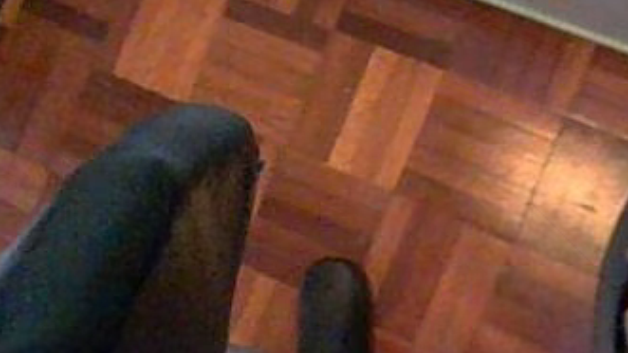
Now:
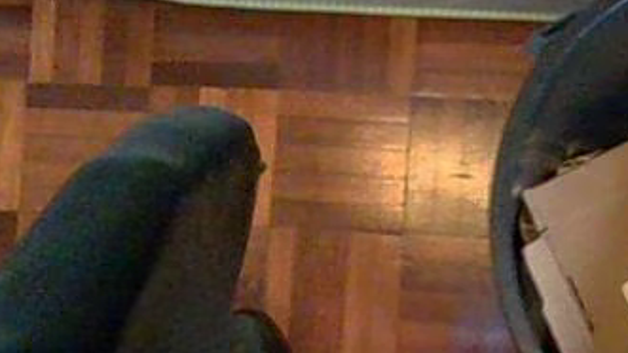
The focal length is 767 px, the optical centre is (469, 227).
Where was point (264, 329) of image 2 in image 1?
[357, 284]
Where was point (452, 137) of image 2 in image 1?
[591, 167]
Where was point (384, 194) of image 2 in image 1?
[508, 199]
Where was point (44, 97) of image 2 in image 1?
[241, 12]
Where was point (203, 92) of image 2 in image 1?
[377, 51]
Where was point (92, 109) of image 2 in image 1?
[277, 35]
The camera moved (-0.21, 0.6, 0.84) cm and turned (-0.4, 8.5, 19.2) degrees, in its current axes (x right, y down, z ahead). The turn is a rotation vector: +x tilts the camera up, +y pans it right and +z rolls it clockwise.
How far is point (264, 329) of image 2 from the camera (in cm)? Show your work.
In image 1: (357, 284)
Lens distortion: small
With the camera's turn undone = (357, 284) rotated by (0.4, -8.5, -19.2) degrees = (265, 334)
Disparity in y = 334 - 329 = 5 px, too small to triangulate
Estimated depth ~ 66.9 cm
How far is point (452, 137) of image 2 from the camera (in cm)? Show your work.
In image 1: (591, 167)
Lens distortion: small
With the camera's turn undone = (591, 167) rotated by (0.4, -8.5, -19.2) degrees = (451, 145)
Disparity in y = 145 - 137 = 8 px, too small to triangulate
Estimated depth ~ 66.8 cm
